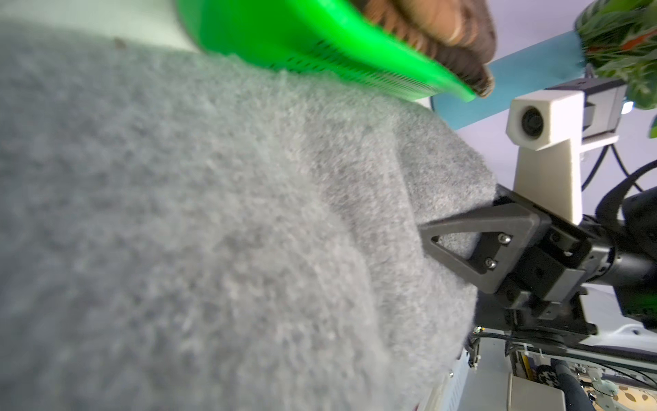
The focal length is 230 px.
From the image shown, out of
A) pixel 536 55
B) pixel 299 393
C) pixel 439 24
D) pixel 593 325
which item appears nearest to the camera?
pixel 299 393

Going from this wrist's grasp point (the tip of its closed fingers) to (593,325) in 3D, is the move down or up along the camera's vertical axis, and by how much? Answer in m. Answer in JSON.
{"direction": "down", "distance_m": 0.098}

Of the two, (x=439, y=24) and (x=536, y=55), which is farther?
(x=536, y=55)

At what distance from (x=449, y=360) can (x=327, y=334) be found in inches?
5.80

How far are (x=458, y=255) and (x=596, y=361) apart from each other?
31.5 centimetres

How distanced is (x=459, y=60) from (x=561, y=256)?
0.16 metres

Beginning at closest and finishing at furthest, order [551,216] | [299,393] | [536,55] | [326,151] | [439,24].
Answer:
1. [299,393]
2. [326,151]
3. [439,24]
4. [551,216]
5. [536,55]

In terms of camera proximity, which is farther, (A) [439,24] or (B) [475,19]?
(B) [475,19]

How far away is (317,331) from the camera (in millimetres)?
66

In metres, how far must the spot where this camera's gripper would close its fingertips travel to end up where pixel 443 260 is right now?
0.12

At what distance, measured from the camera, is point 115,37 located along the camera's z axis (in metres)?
0.11

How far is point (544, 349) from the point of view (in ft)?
1.04

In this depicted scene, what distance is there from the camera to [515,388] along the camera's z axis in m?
0.56

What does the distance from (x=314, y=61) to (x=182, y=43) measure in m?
0.07

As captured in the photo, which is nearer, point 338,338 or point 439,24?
point 338,338

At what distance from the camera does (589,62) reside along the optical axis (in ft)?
1.14

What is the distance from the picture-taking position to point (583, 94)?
14.8 centimetres

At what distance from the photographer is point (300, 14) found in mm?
87

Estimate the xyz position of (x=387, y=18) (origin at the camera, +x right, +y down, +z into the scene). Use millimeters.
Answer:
(33, -92, 123)

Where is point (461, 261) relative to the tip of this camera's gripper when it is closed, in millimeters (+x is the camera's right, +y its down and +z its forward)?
(101, -9, 76)

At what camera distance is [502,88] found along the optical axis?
41.0 centimetres

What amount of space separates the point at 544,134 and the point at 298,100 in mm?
169

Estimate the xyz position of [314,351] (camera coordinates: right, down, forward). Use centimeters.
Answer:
(-0.3, 3.8, 6.3)

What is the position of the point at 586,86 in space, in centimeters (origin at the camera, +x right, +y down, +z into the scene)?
(18.5, -7.7, 16.2)

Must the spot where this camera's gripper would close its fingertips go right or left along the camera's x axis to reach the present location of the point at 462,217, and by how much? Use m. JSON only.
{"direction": "right", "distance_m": 0.099}

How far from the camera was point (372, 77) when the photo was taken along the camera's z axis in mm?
162

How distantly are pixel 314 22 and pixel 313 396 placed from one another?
11.3 cm
